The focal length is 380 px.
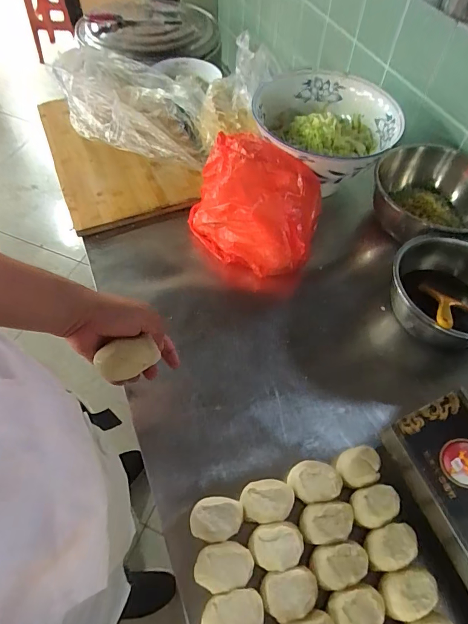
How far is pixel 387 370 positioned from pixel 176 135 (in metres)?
0.71

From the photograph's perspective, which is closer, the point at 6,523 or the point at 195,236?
the point at 6,523

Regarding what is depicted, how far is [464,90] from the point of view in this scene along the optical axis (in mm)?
1008

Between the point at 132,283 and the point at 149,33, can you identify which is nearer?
the point at 132,283

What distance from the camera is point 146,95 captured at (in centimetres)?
90.3

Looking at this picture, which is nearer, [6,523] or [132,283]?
[6,523]

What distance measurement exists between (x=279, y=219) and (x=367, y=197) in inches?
14.30

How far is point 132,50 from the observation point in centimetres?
119.9

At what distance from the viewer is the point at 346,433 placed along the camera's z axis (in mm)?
595

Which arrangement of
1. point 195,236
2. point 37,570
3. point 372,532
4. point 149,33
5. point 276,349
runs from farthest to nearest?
point 149,33 > point 195,236 > point 276,349 > point 372,532 > point 37,570

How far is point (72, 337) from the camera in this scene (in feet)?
1.48

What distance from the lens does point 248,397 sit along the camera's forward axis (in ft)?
2.00

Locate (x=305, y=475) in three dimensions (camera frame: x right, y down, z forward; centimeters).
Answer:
(9.8, 22.3, 51.9)

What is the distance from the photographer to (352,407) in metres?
0.62

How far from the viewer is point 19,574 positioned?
21.6cm

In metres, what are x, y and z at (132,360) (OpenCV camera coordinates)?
(-0.122, 0.057, 0.454)

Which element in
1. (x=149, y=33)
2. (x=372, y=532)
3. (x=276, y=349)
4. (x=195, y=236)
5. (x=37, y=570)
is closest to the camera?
(x=37, y=570)

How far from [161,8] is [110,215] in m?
0.88

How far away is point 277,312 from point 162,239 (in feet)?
0.94

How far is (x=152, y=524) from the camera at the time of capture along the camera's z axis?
1234 millimetres

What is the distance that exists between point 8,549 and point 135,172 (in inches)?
30.62

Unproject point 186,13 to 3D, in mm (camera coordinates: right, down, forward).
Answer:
(-154, -968, 1234)

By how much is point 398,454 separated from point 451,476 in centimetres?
8.0
